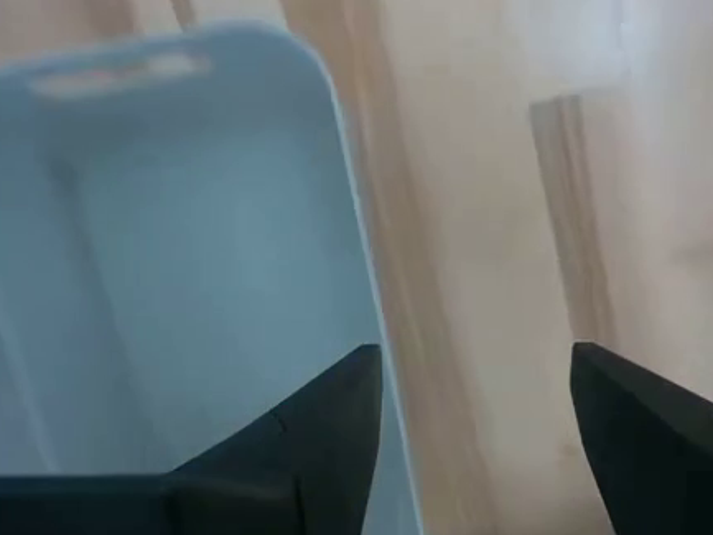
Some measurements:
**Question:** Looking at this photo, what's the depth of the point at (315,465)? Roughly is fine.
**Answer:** About 6 cm from the camera.

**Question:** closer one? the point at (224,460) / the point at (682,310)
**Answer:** The point at (224,460) is closer to the camera.

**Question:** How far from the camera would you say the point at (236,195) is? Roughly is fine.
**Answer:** Looks like 24 cm.

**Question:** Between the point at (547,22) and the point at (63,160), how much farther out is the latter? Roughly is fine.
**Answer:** I'd say 4 cm.

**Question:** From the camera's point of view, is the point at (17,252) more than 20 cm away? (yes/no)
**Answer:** Yes

